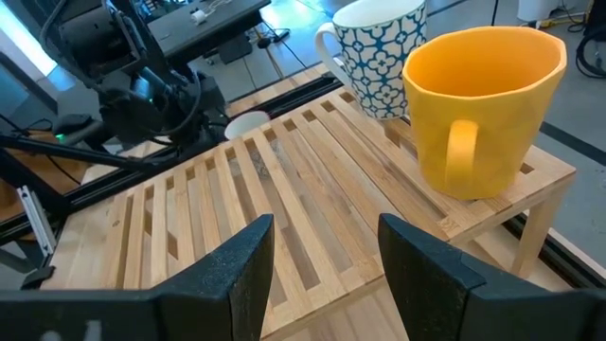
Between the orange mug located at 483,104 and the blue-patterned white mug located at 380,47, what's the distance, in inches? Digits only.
4.9

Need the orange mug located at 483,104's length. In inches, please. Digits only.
4.6

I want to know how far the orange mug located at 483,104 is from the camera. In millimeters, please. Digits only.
166

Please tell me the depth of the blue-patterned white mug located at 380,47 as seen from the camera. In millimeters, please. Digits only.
265

